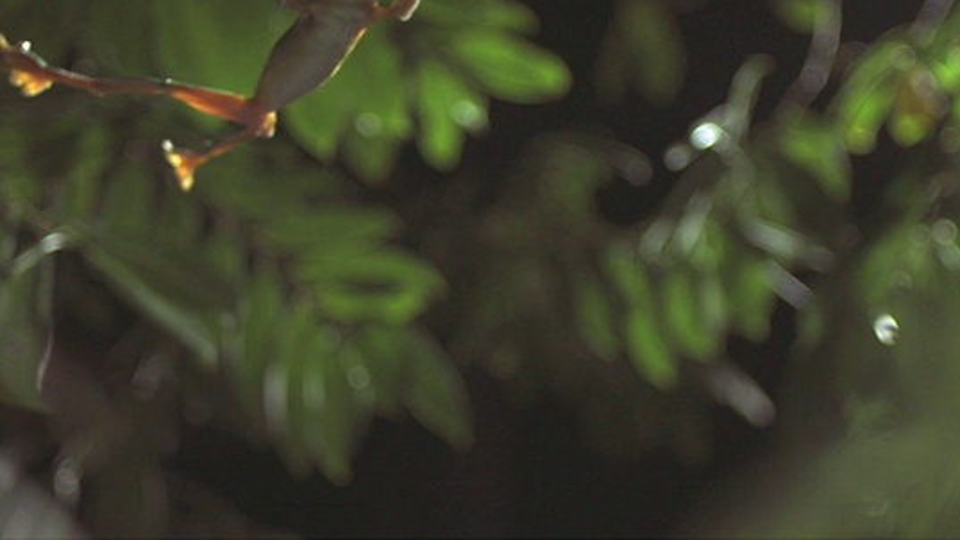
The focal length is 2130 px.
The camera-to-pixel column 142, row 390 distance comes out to 56.8 cm.
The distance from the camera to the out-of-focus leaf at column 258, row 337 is 49.2 cm.
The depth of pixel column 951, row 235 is 50.5 cm.
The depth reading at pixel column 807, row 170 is 54.1 cm.
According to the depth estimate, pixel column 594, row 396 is 60.9 cm from the camera.
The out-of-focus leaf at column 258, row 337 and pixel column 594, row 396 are 14.3 cm apart.
